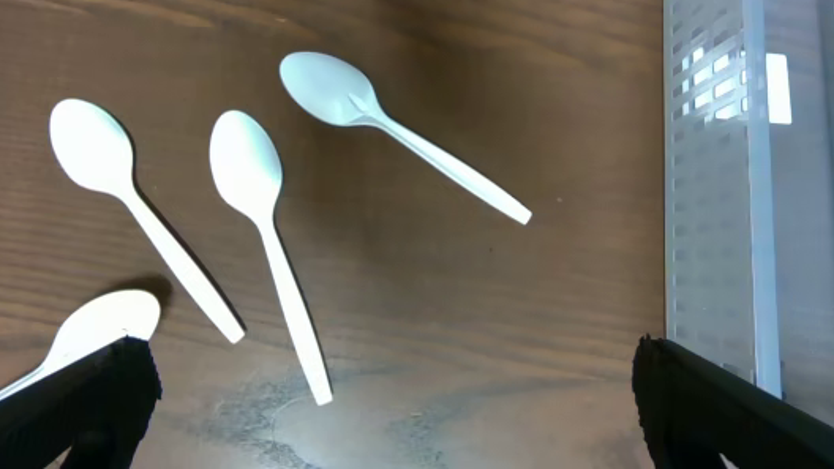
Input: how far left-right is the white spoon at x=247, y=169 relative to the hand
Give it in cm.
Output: About 7.8 centimetres to the left, I think.
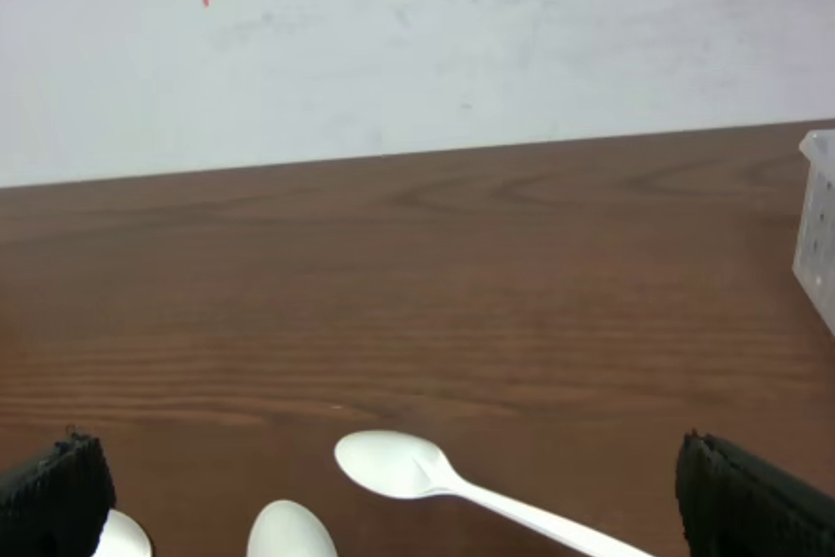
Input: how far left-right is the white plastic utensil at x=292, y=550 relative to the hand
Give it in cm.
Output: About 4.0 centimetres to the left, I think.
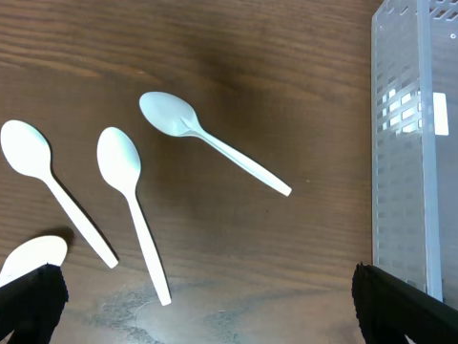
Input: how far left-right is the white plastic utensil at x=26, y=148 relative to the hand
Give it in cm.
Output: About 16.5 centimetres to the left, I think.
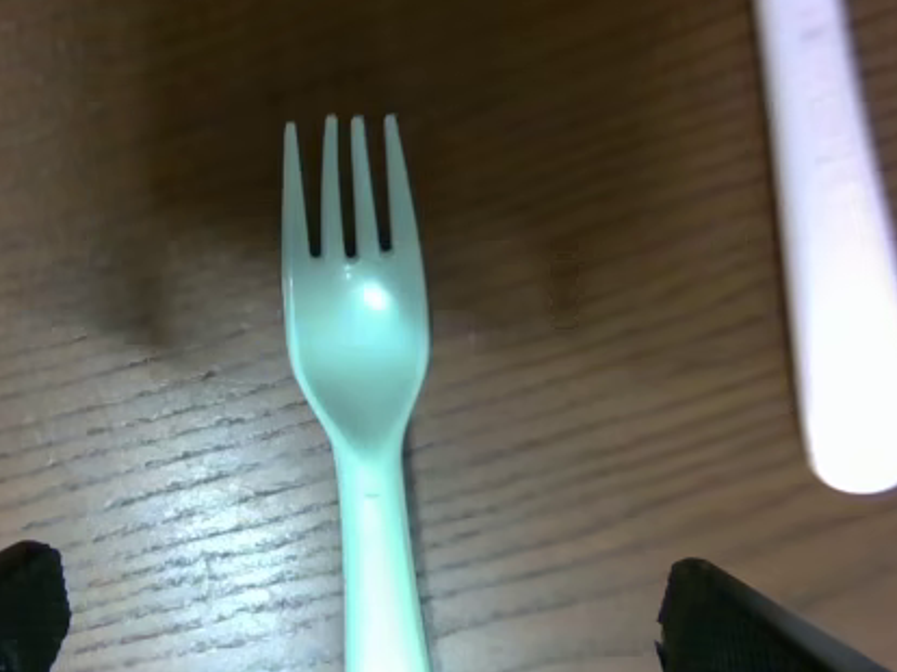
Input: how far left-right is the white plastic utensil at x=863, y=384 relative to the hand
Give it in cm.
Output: About 9.6 centimetres to the right, I think.
